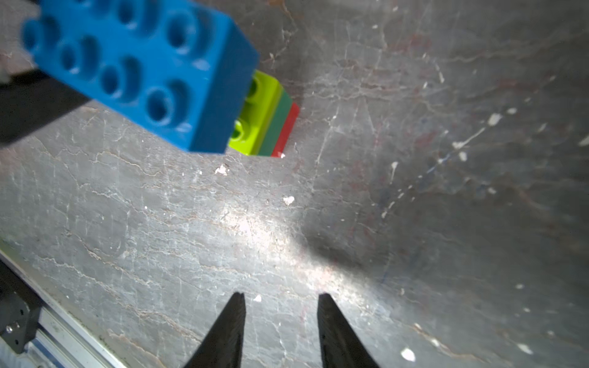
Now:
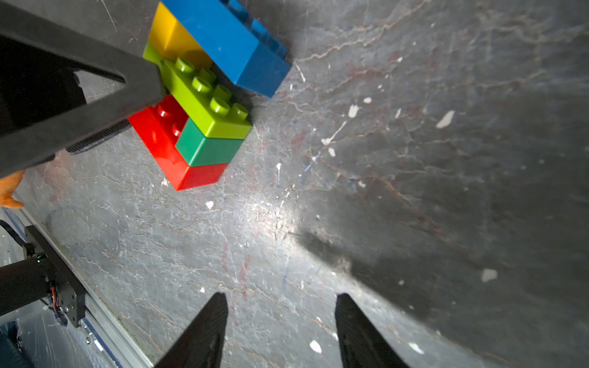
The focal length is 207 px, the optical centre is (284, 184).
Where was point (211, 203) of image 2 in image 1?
[291, 199]
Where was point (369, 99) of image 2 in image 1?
[514, 110]
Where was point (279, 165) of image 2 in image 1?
[395, 163]
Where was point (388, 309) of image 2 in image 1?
[503, 313]
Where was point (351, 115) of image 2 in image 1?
[491, 122]
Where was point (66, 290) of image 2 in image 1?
[10, 304]
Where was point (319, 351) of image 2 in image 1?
[412, 360]
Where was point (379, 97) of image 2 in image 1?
[524, 110]
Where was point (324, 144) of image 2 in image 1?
[454, 148]
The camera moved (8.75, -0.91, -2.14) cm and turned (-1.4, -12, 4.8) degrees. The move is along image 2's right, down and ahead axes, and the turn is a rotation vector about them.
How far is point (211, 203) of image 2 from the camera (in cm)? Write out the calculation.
Same point in image 1: (291, 199)
Lens distortion: small
With the camera's turn undone = (291, 199) rotated by (1.4, 12, -4.8) degrees = (336, 192)
Parallax in x = 336 - 211 = 125 px
Pixels from centre = 336 - 284 = 52 px
Depth = (focal length · move right - pixels from centre · move ahead) / parallax = (207 · 8.75 - 52 · (-2.14)) / 125 = (1811.25 - (-111.28)) / 125 = 1922.53 / 125 = 15.4 cm
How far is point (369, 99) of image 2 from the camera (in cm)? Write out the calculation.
Same point in image 1: (514, 110)
Lens distortion: small
With the camera's turn undone = (514, 110) rotated by (1.4, 12, -4.8) degrees = (636, 50)
Parallax in x = 636 - 369 = 267 px
Pixels from centre = 636 - 284 = 352 px
Depth = (focal length · move right - pixels from centre · move ahead) / parallax = (207 · 8.75 - 352 · (-2.14)) / 267 = (1811.25 - (-753.28)) / 267 = 2564.53 / 267 = 9.6 cm
